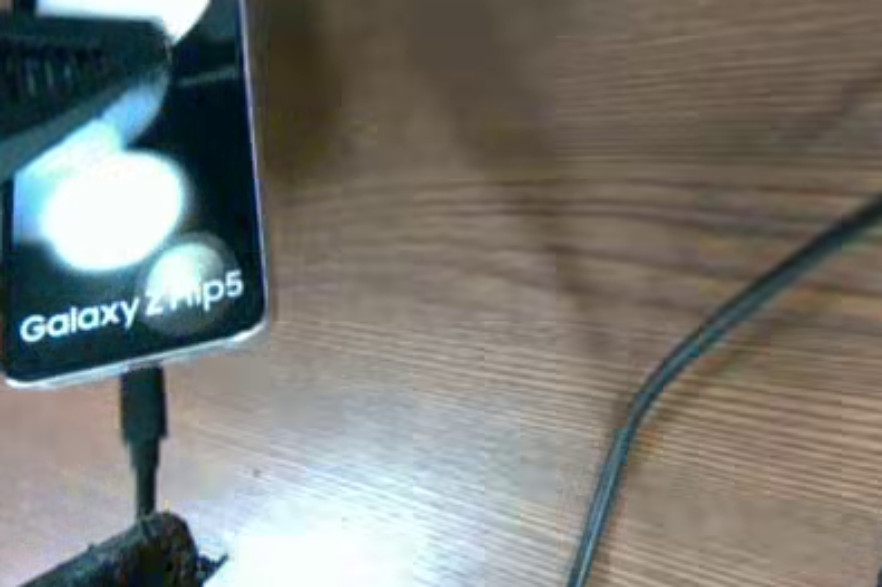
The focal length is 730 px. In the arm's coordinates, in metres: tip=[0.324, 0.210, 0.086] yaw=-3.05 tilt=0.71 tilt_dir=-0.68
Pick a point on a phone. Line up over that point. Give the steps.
Phone: at (132, 251)
Where the gripper would land: (754, 451)
Offset right in the image ≈ -0.144 m
Offset up in the image ≈ 0.048 m
Image right, in the arm's axes = (cos(yaw), sin(yaw)) = (cos(-3.05), sin(-3.05)) = (-0.996, -0.091)
Image up, in the arm's axes = (-sin(yaw), cos(yaw)) = (0.091, -0.996)
Move = offset right * image right + offset up * image up = -0.144 * (-0.996, -0.091) + 0.048 * (0.091, -0.996) = (0.148, -0.035) m
Target = tip + move = (0.324, 0.210) + (0.148, -0.035) = (0.472, 0.175) m
Length of the move = sqrt(0.148^2 + (-0.035)^2) = 0.152 m
Lined up already (within 0.02 m)? 0.152 >= 0.02, so no
